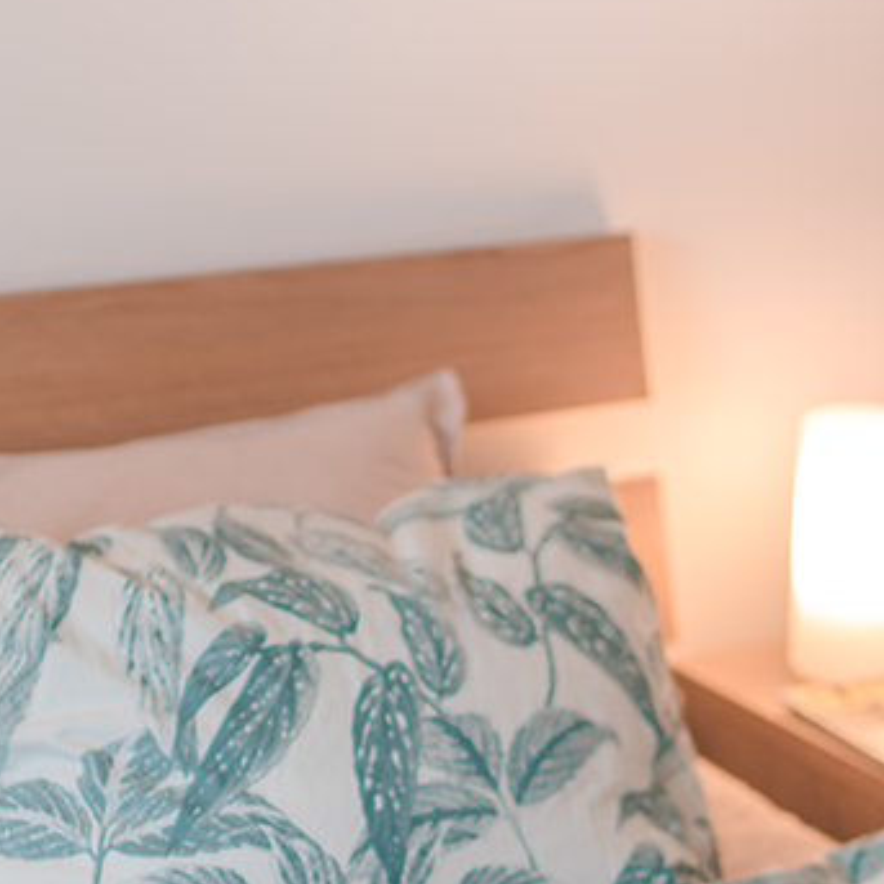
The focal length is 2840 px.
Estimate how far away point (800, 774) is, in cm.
233.4
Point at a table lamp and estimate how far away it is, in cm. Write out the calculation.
Position in the image: (856, 542)
Opposite edges: (844, 681), (867, 403)
Size in the image = √((867 − 844)² + (681 − 403)²) = 279 px
True size ≈ 23.6 cm
Depth = focal length × true size ÷ size in the image = 2840 × 23.6 ÷ 279 = 240.2 cm
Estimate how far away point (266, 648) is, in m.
1.718
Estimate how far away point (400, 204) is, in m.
2.244
